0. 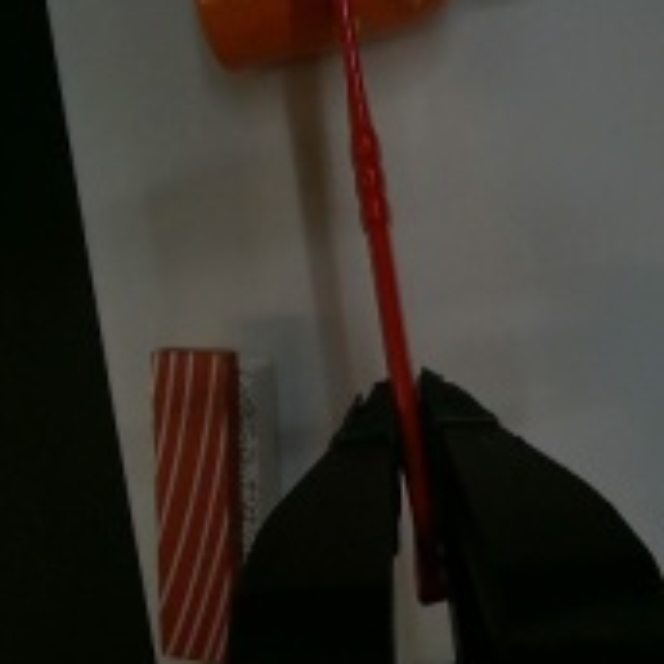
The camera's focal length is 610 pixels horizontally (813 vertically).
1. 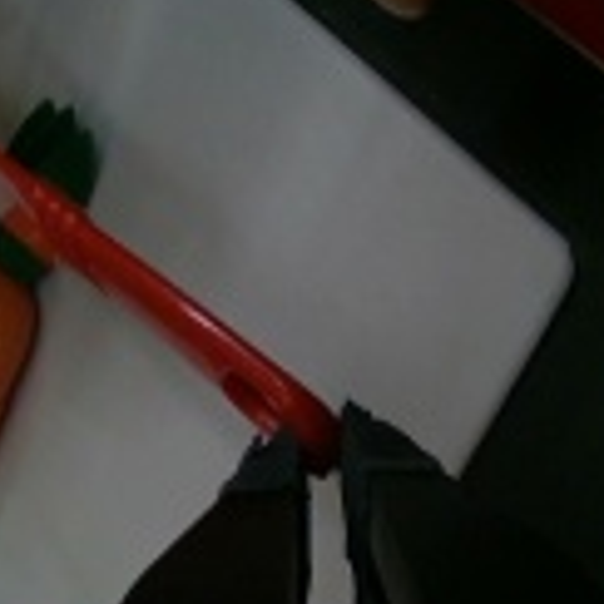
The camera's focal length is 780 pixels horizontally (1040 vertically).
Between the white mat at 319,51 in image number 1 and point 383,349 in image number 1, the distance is 3 in.
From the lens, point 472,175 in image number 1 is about 9 in away.
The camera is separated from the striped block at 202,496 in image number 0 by 7 in.
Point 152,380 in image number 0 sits 8 in from the camera.
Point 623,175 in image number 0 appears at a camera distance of 7 in.
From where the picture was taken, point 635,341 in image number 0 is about 7 in away.
